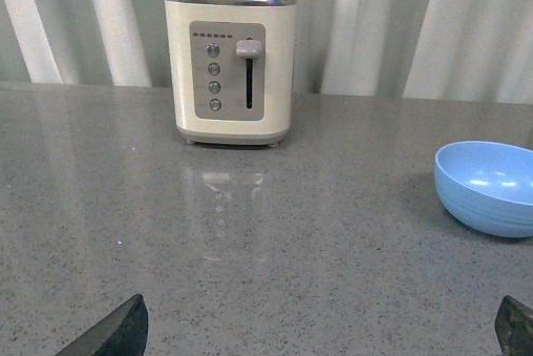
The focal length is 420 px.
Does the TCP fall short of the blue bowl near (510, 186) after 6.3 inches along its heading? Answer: yes
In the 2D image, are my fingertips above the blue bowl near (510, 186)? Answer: no
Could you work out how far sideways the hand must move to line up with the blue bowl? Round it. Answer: 9 inches to the right
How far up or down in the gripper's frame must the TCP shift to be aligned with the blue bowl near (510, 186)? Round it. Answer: 5 inches down
